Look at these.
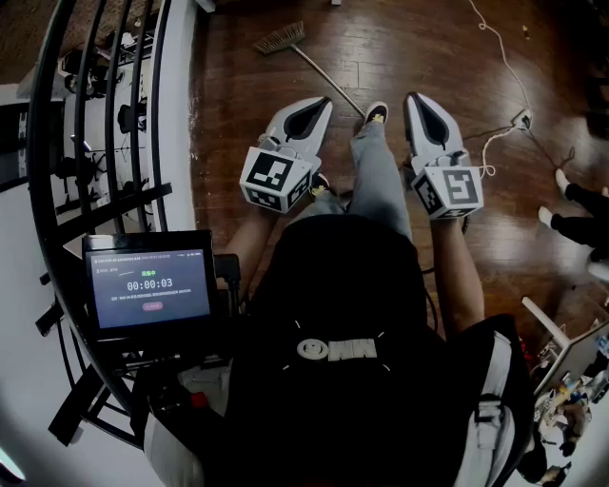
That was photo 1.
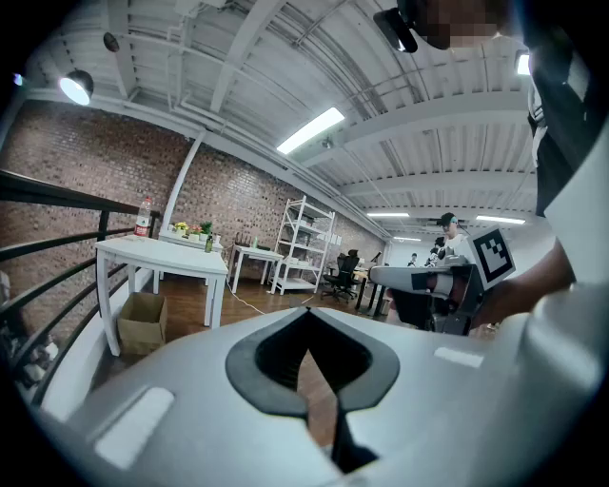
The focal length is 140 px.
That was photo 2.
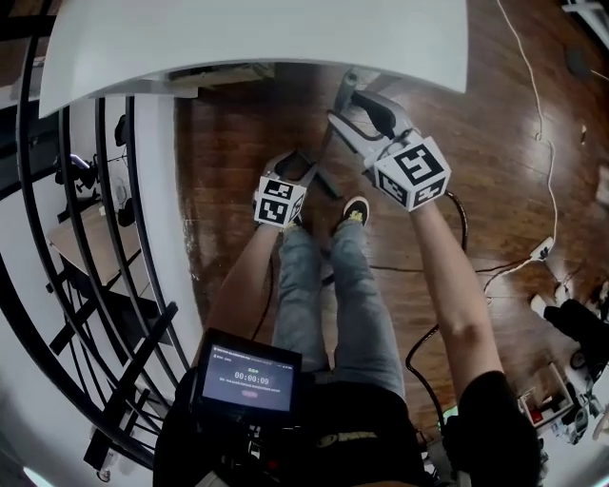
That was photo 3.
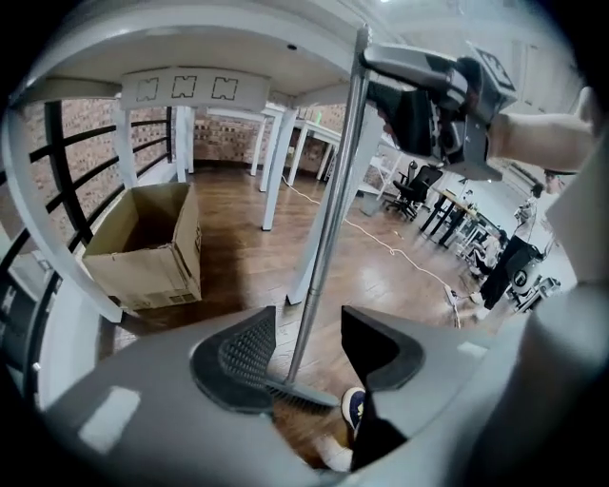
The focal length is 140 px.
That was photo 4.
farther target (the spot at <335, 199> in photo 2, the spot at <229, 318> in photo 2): the spot at <335, 199> in photo 2
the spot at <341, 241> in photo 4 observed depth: 0.81 m
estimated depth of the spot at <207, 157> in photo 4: 1.09 m
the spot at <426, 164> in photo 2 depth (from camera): 1.82 m
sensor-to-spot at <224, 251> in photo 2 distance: 1.89 m
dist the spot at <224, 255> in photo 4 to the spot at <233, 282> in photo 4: 0.12 m
